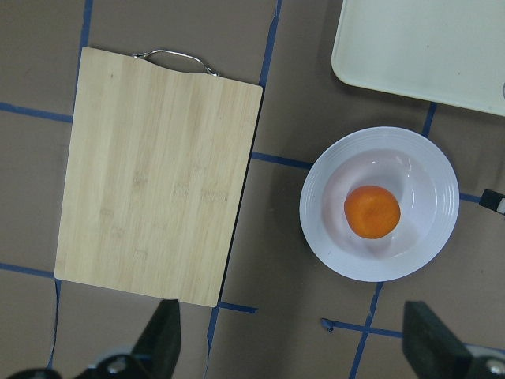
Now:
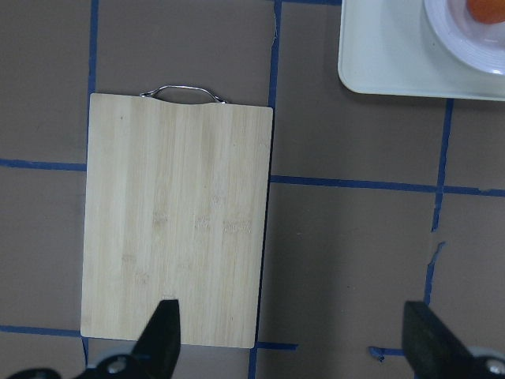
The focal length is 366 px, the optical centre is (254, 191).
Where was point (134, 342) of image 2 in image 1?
[105, 289]
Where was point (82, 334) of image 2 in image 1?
[55, 276]
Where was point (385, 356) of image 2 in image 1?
[334, 328]
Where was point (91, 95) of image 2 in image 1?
[83, 48]
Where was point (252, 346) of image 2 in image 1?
[214, 305]
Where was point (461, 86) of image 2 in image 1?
[444, 91]
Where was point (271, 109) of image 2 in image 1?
[260, 88]
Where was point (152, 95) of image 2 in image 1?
[145, 57]
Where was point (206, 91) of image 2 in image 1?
[199, 60]
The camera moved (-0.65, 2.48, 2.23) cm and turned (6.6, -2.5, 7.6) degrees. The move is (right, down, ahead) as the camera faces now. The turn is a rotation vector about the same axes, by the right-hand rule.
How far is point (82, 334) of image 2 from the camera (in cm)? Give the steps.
In image 1: (55, 276)
Lens distortion: small
Without the rotation = (55, 276) rotated by (-6.6, 2.5, -7.6) degrees = (84, 345)
Parallax in y = 345 − 334 = 11 px
Pixels from centre = 345 − 191 = 154 px
Depth = (focal length × move down − pixels from centre × move ahead) ÷ parallax = (366 × 2.48 − 154 × 2.23) ÷ 11 = (907.68 − 343.42) ÷ 11 = 564.26 ÷ 11 = 51.3 cm
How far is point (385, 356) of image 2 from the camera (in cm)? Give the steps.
In image 1: (334, 328)
Lens distortion: small
Without the rotation = (334, 328) rotated by (-6.6, 2.5, -7.6) degrees = (377, 366)
Parallax in y = 366 − 356 = 10 px
Pixels from centre = 366 − 191 = 175 px
Depth = (focal length × move down − pixels from centre × move ahead) ÷ parallax = (366 × 2.48 − 175 × 2.23) ÷ 10 = (907.68 − 390.25) ÷ 10 = 517.43 ÷ 10 = 51.7 cm
